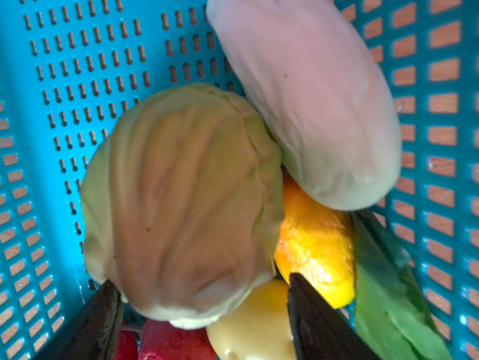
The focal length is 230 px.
The gripper-frame move from the fingertips to the pale cucumber at pixel x=306, y=88 is 1.6 inches right, 2.7 inches up and 1.1 inches forward.
The gripper-frame move from the fingertips to the green cabbage at pixel x=183, y=204 is 0.2 inches left, 1.5 inches up and 0.0 inches back.
With the gripper as reference, the orange mango at pixel x=317, y=246 sits to the right.
Looking down the gripper's axis, the fingertips are behind the orange mango at pixel x=317, y=246 by 0.9 inches.
